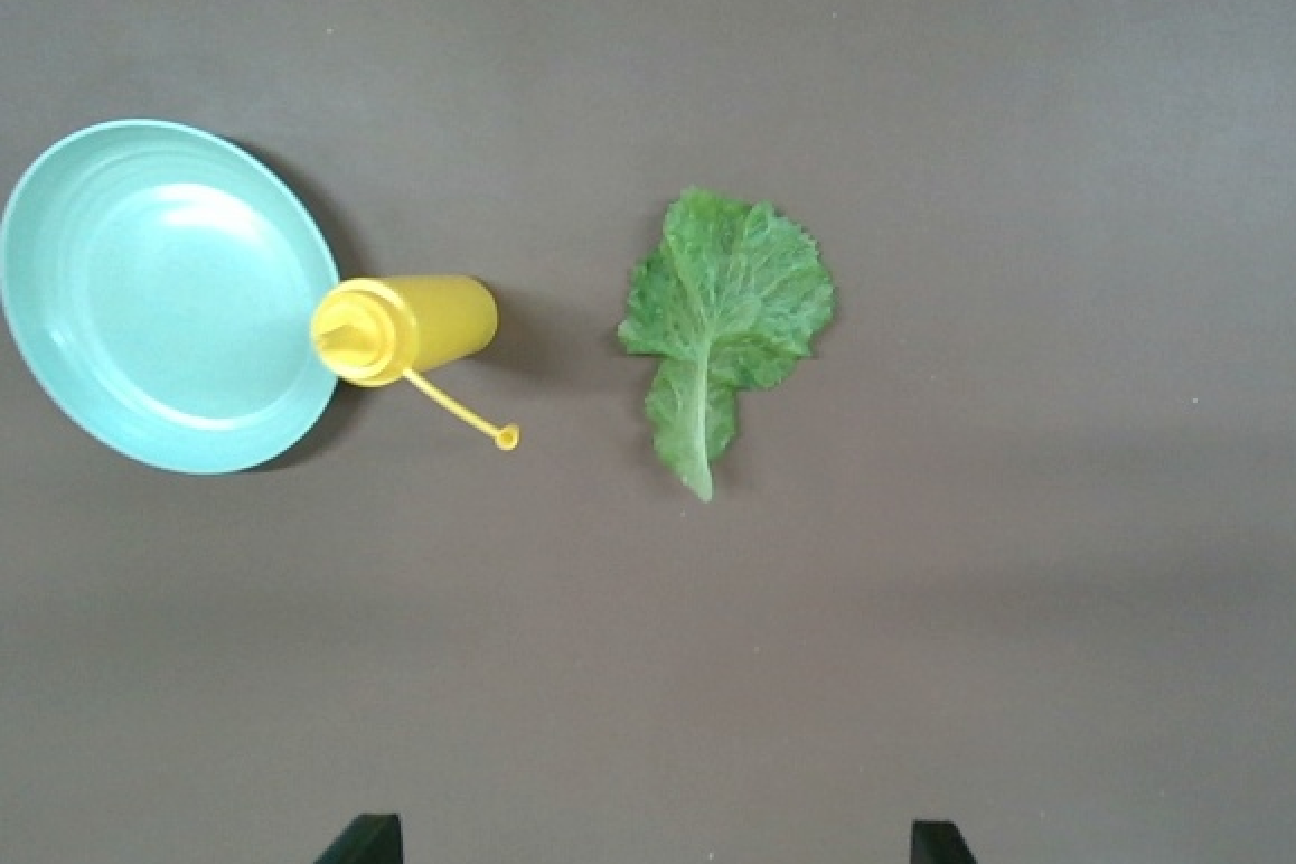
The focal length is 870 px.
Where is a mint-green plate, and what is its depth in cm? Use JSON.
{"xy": [166, 274], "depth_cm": 51.3}
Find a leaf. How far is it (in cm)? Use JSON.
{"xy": [733, 296], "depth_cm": 49.3}
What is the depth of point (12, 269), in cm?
49.9
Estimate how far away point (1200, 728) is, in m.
0.583
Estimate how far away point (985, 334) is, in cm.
51.1
